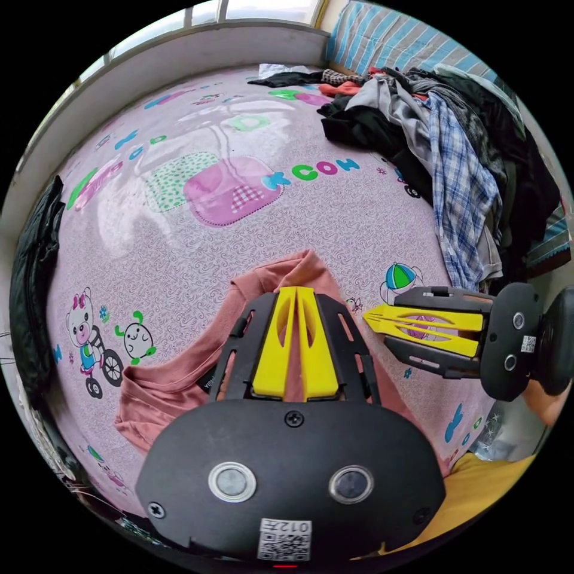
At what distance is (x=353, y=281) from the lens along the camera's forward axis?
20.4cm

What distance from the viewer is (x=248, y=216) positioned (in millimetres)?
203

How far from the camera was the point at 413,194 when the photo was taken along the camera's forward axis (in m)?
0.270

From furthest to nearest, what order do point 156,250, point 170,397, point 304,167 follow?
point 304,167
point 156,250
point 170,397

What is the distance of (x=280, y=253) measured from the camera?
198mm

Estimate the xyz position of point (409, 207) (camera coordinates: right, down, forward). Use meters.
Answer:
(0.238, -0.169, 0.258)

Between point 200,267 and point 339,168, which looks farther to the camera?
point 339,168

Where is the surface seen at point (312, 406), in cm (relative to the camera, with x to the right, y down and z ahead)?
(0.8, 4.0, 5.1)

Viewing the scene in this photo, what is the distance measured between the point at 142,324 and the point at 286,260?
196 mm

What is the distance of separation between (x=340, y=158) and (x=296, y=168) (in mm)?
106

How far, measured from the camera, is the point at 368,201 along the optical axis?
240 mm

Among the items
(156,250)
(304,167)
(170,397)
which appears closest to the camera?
(170,397)

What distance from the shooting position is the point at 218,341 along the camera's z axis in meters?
0.154

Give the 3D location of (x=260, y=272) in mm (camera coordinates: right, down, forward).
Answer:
(-31, -21, 174)

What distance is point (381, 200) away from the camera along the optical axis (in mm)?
246

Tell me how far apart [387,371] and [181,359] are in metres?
0.247

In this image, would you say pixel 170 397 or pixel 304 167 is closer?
pixel 170 397

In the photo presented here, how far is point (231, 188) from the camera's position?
0.208 m

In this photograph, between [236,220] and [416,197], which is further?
[416,197]

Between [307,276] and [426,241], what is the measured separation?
0.871 feet

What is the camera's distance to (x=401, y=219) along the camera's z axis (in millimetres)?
245

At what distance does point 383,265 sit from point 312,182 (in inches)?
6.65

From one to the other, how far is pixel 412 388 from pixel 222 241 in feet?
1.106
